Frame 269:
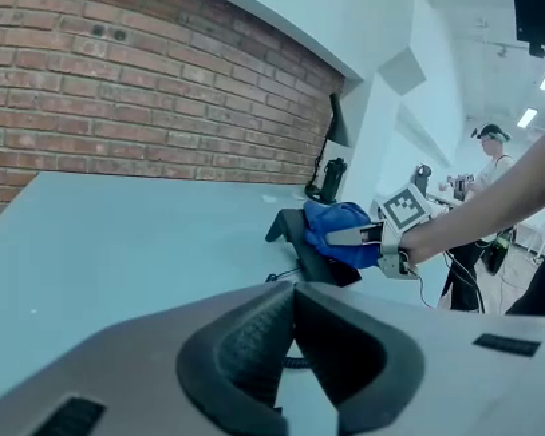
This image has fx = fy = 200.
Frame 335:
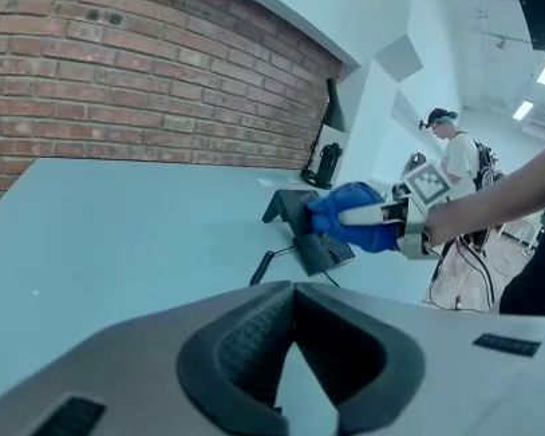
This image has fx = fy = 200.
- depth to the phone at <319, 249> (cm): 39.1
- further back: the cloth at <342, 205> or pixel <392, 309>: cloth at <342, 205>
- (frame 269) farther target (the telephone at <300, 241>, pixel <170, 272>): telephone at <300, 241>
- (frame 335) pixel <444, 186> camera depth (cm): 23.9
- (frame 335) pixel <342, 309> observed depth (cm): 8.2
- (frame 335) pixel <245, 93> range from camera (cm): 71.6
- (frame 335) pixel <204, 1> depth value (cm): 43.5
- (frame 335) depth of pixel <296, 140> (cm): 100.7
